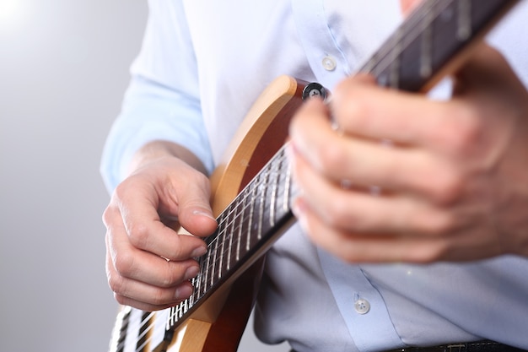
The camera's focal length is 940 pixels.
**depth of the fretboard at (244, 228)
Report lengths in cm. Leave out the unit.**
77.1

